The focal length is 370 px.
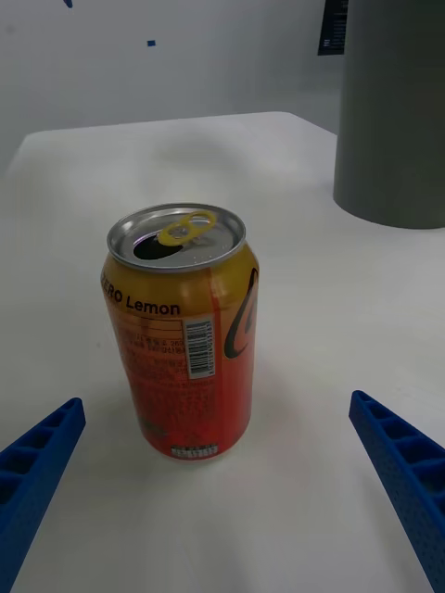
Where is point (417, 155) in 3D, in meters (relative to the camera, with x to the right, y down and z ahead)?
(0.198, -0.143, 0.358)

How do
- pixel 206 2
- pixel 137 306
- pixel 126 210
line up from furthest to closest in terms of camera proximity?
1. pixel 206 2
2. pixel 126 210
3. pixel 137 306

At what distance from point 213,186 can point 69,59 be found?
986 mm

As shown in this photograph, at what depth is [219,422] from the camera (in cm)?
17.3

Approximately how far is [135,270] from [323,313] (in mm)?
201

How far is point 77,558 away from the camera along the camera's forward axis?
0.156 metres

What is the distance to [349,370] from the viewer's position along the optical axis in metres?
0.246

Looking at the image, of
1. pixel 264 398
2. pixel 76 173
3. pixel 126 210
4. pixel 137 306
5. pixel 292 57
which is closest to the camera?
pixel 137 306

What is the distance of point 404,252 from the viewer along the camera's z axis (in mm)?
367

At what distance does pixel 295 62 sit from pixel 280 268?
4.290 ft

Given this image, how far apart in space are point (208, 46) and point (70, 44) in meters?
0.443

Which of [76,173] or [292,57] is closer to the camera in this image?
[76,173]

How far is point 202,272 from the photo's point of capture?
128 mm

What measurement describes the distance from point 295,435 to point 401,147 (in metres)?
0.309

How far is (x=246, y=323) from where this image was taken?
0.489 feet

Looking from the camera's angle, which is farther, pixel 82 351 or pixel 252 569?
pixel 82 351

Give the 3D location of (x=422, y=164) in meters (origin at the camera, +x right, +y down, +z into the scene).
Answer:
(0.204, -0.136, 0.362)

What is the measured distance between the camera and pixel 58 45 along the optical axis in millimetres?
1120

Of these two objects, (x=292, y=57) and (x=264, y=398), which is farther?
(x=292, y=57)

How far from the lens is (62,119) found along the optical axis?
1242 millimetres

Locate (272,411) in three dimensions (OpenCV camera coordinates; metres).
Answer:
(0.032, 0.068, 0.220)

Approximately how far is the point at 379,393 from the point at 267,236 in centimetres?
21.8

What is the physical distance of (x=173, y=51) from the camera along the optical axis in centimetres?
120.8
